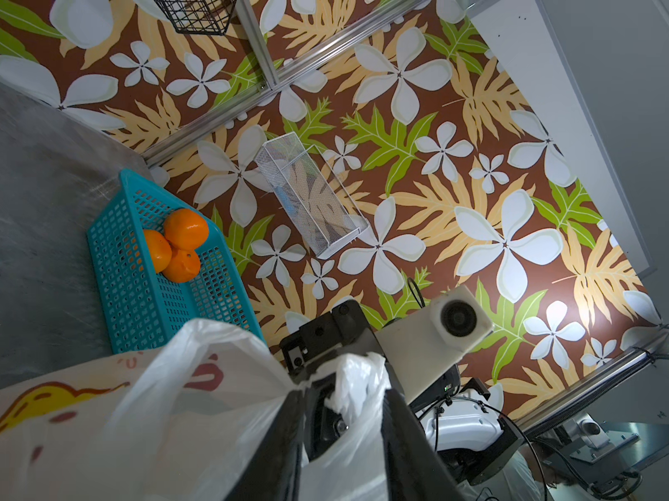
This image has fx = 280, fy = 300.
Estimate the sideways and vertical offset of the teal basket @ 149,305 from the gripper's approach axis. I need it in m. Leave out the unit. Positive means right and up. [-0.236, -0.128]
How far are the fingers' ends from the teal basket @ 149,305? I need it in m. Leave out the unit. 0.345
